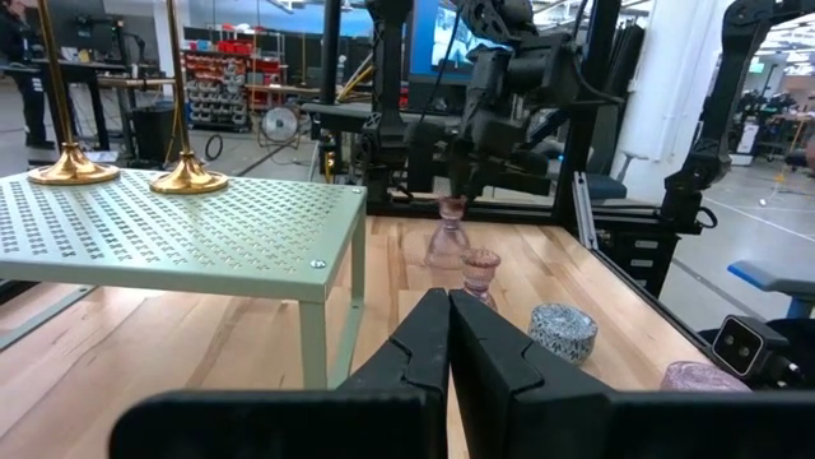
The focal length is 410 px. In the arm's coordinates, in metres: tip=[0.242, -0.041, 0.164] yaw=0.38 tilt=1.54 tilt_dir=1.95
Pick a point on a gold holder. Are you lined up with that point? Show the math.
Gold holder: at (74, 171)
Where the gripper would land if lowered vertically: below the picture
Error right in the picture: about -0.314 m
Error up in the picture: about 0.265 m
Picture right, in the arm's axes = (cos(yaw), sin(yaw)) = (cos(0.38), sin(0.38)) = (0.929, 0.371)
Picture up, in the arm's axes = (-sin(yaw), cos(yaw)) = (-0.371, 0.929)
Move = error right * picture right + error up * picture up = -0.314 * (0.929, 0.371) + 0.265 * (-0.371, 0.929) = (-0.390, 0.130) m
New position = tip + move = (0.242, -0.041) + (-0.390, 0.130) = (-0.148, 0.089) m
Distance to move = sqrt((-0.390)^2 + 0.130^2) = 0.411 m
Lined up (within 0.02 m)? 0.411 >= 0.02, so no
